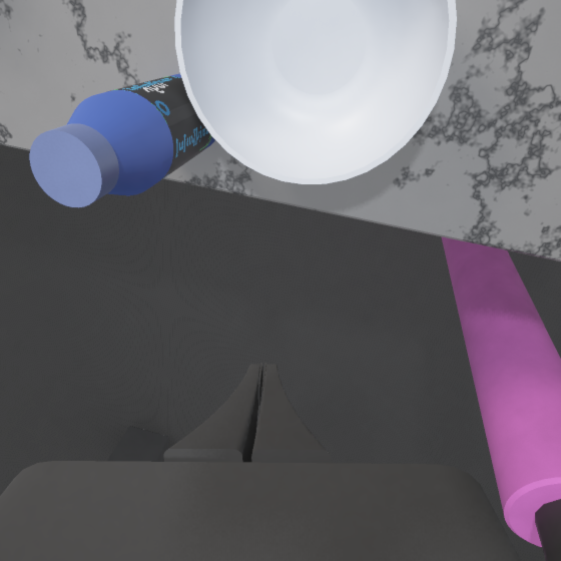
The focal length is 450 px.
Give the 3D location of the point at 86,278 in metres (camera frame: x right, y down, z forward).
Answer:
(-0.653, -0.005, 1.518)

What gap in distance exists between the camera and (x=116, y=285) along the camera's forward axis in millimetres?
1503

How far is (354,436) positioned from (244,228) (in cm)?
85.9

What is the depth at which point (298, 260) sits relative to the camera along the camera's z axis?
1.313m

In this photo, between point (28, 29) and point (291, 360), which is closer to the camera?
point (28, 29)

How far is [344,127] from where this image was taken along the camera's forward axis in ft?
0.818

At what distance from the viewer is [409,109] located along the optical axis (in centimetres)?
22.4

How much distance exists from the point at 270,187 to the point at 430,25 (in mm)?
124

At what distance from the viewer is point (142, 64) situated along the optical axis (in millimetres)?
266

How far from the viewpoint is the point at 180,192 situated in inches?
50.55

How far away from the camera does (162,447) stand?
5.871 feet

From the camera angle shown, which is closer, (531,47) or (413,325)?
(531,47)

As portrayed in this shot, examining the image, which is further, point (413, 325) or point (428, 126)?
point (413, 325)

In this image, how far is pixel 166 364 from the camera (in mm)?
1637

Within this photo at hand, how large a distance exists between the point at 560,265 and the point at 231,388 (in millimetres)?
1098

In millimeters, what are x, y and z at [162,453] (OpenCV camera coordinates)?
(-471, 691, 1801)

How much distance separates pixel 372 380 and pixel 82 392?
45.61 inches
